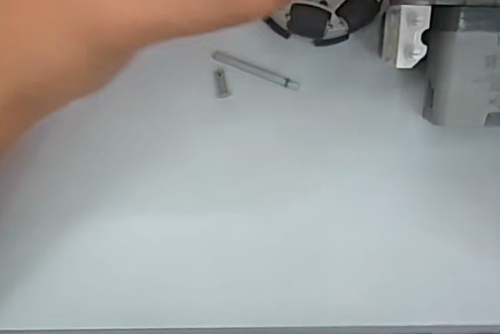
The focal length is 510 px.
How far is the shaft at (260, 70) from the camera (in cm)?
23.8
